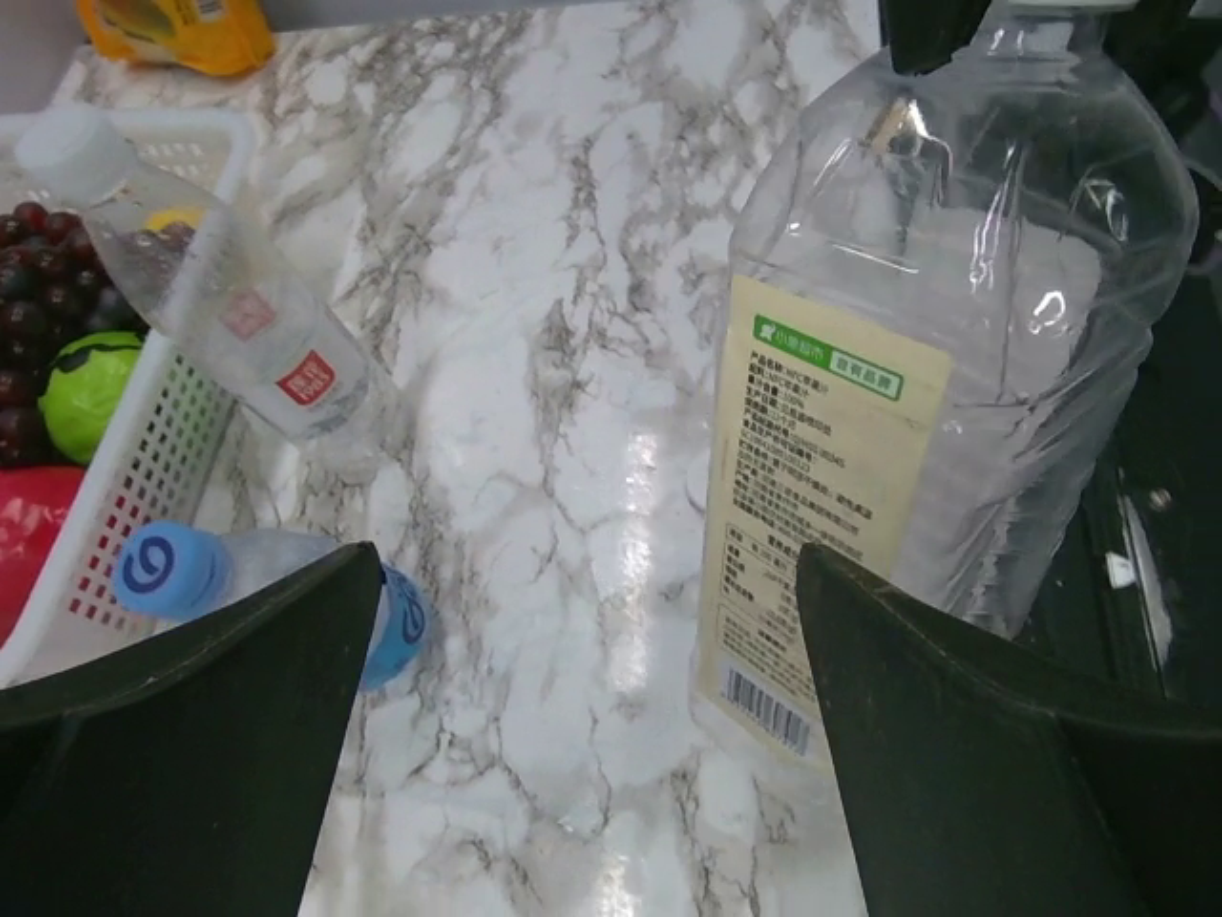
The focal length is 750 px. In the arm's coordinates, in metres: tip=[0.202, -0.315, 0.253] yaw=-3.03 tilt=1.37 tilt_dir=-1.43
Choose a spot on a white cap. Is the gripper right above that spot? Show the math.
White cap: pixel (73, 151)
Spot straight below the gripper: (688, 737)
Gap right in the image ≈ -0.180 m
Gap up in the image ≈ 0.161 m
Image right, in the arm's axes = (cos(yaw), sin(yaw)) = (cos(-3.03), sin(-3.03)) = (-0.994, -0.111)
Image up, in the arm's axes = (-sin(yaw), cos(yaw)) = (0.111, -0.994)
Move = gap right × image right + gap up × image up = -0.180 × (-0.994, -0.111) + 0.161 × (0.111, -0.994) = (0.197, -0.140) m
Goal = tip + move = (0.202, -0.315) + (0.197, -0.140) = (0.399, -0.455) m
Length of the move = √(0.197² + (-0.140)²) = 0.242 m
Lined up (within 0.02 m)? 0.242 ≥ 0.02, so no
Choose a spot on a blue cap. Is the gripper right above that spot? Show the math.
Blue cap: pixel (172, 568)
Spot straight below the gripper: (688, 737)
Gap right in the image ≈ -0.153 m
Gap up in the image ≈ 0.033 m
Image right, in the arm's axes = (cos(yaw), sin(yaw)) = (cos(-3.03), sin(-3.03)) = (-0.994, -0.111)
Image up, in the arm's axes = (-sin(yaw), cos(yaw)) = (0.111, -0.994)
Move = gap right × image right + gap up × image up = -0.153 × (-0.994, -0.111) + 0.033 × (0.111, -0.994) = (0.156, -0.016) m
Goal = tip + move = (0.202, -0.315) + (0.156, -0.016) = (0.358, -0.331) m
Length of the move = √(0.156² + (-0.016)²) = 0.157 m
Lined up (within 0.02 m)? 0.157 ≥ 0.02, so no
